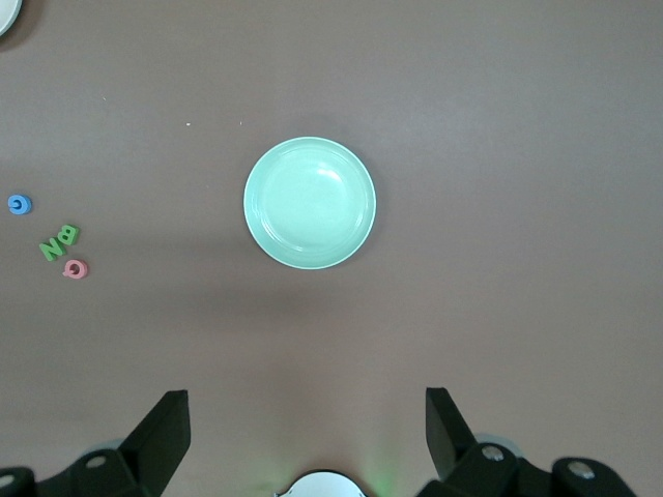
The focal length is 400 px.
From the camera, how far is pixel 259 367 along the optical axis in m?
0.68

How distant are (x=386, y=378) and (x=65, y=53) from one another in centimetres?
71.5

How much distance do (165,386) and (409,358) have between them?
0.42 metres

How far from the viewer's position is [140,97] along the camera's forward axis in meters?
0.60

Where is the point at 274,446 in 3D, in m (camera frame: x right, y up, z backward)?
(-0.106, -0.349, -0.707)

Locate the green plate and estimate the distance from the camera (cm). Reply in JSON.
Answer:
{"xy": [311, 202], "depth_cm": 62.1}

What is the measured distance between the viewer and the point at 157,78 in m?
0.60

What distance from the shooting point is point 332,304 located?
0.65 metres

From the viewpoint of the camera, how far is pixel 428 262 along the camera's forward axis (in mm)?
635

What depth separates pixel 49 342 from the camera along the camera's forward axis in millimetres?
687

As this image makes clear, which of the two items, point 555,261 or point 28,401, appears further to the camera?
point 28,401

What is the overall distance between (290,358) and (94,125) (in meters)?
0.48

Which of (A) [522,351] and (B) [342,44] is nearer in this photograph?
(B) [342,44]

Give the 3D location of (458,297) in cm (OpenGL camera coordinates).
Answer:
(20.0, -7.6, -64.4)

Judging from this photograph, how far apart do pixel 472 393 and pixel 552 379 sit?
133 mm

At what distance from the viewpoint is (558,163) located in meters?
0.60

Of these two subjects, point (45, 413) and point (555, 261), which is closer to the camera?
point (555, 261)

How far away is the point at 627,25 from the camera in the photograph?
560 mm
